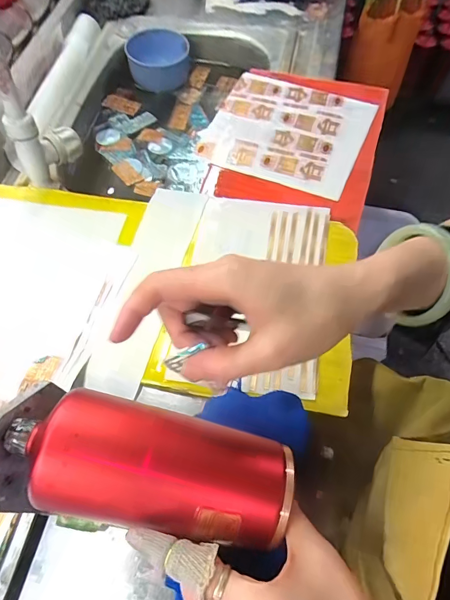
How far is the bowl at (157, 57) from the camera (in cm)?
66.2
